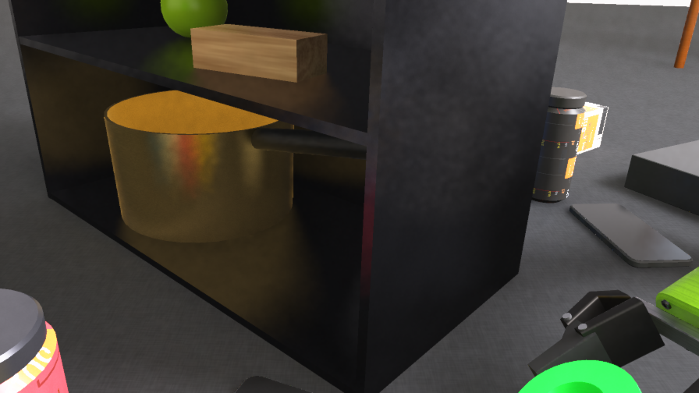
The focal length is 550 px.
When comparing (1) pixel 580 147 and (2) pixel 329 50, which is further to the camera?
(1) pixel 580 147

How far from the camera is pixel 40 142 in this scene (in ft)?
2.083

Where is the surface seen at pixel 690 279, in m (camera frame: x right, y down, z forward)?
(0.164, 0.040, 0.264)

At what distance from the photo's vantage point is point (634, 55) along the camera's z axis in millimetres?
1924

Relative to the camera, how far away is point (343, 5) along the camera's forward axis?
1.922ft

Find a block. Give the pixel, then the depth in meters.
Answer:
(260, 51), 0.422 meters

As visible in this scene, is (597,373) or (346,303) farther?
(346,303)

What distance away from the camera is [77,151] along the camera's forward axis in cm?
67.1

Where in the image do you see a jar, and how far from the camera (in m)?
(559,145), 0.663 m

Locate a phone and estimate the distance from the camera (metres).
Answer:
(630, 236), 0.601 metres

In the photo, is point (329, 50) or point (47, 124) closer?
point (329, 50)

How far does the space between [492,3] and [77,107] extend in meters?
0.518

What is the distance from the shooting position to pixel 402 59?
11.49 inches

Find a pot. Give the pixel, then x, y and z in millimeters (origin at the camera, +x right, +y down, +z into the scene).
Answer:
(206, 167), at (-137, -28, 526)

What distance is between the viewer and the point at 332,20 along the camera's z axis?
23.69 inches

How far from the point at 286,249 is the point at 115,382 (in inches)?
8.23

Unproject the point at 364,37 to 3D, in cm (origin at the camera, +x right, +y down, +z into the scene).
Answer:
(1.6, -16.9, 57.9)

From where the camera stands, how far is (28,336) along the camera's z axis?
0.275m

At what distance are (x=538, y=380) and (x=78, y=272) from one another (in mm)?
424

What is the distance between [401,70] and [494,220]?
0.668 feet

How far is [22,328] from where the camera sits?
0.916 ft
